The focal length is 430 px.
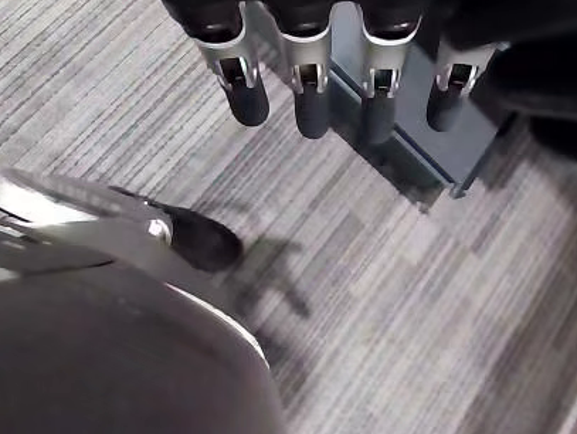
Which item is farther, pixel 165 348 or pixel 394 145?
pixel 394 145

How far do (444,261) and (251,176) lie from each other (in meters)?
0.311

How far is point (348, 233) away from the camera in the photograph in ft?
2.001

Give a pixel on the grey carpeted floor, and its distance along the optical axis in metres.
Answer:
(435, 309), 0.620 metres

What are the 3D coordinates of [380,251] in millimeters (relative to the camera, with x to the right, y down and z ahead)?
(134, 50, 615)

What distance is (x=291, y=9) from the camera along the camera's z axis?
0.093 meters

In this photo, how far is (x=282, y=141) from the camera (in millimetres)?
606

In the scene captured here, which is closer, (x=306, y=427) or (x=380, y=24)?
(x=380, y=24)

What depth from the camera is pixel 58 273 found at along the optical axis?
159 millimetres

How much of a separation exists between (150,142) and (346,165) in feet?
0.833

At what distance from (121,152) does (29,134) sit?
0.095 metres

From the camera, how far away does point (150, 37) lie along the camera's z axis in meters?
0.586

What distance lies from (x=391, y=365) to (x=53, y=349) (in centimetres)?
55.7

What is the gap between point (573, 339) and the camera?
653 millimetres

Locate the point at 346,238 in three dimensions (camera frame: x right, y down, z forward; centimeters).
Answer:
(8.3, 3.1, 60.8)

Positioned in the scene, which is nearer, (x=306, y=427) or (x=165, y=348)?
(x=165, y=348)

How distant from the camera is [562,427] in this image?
24.99 inches

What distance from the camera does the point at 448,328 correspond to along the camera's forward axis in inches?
24.41
